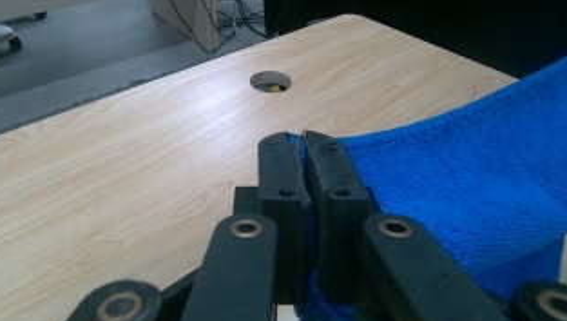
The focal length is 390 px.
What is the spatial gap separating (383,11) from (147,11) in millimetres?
1256

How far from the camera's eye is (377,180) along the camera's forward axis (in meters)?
0.14

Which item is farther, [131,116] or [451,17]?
[451,17]

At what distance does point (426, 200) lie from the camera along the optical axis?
13.7cm

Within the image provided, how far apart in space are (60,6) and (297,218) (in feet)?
4.90

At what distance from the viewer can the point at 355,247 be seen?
7.6 centimetres

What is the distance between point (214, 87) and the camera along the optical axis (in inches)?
17.44

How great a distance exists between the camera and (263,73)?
1.554 feet

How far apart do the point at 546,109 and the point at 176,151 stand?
0.919ft

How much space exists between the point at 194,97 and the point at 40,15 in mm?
1946

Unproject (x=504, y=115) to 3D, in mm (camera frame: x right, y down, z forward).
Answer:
(95, -20, 174)

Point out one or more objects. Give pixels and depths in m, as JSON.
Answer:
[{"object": "cloth", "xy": [488, 189], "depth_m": 0.148}]

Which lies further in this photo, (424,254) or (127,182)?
(127,182)

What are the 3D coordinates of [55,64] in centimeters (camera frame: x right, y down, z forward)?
(-93.8, -39.4, 153.4)

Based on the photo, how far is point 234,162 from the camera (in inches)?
13.92

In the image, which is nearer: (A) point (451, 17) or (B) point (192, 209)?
(B) point (192, 209)

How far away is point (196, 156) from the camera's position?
1.165 feet

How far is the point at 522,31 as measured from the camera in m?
1.06
